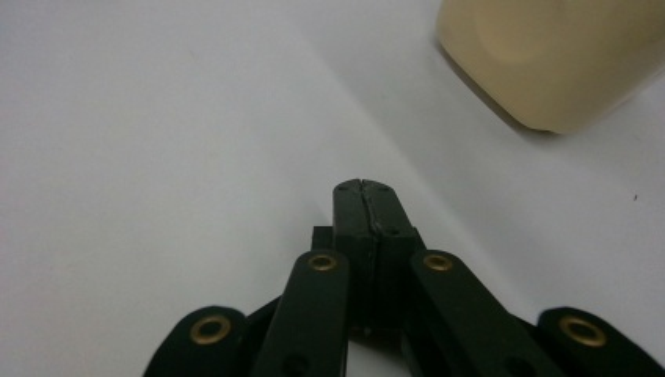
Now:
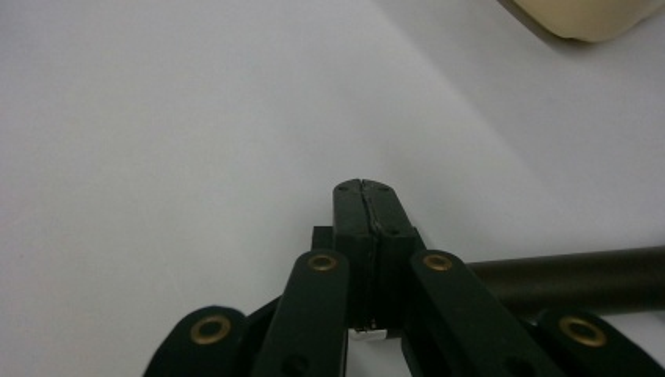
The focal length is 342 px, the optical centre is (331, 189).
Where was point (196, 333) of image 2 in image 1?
on the gripper
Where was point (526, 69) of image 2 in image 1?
[496, 159]
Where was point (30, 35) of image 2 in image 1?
out of view
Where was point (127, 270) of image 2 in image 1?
out of view
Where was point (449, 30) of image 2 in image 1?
[419, 116]
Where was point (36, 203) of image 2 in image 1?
out of view
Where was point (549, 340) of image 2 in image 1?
on the gripper
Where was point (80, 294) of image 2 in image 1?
out of view
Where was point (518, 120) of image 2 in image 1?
[489, 214]
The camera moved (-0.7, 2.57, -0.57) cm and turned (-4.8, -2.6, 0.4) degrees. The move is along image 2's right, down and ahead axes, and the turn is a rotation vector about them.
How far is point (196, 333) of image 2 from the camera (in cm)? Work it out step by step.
In image 1: it moves with the camera, so can't triangulate
Depth ≈ 5.6 cm
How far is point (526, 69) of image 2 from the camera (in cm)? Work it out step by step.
In image 1: (496, 159)
Lens distortion: small
Without the rotation = (496, 159) rotated by (4.8, 2.6, -0.4) degrees = (517, 128)
Shift in y = 128 − 69 = 59 px
Pixels from centre = 128 − 189 = -61 px
Depth = (focal length × move down − pixels from centre × move ahead) ÷ shift = (342 × 2.57 − (-61) × (-0.57)) ÷ 59 = (878.94 − 34.77) ÷ 59 = 844.17 ÷ 59 = 14.3 cm
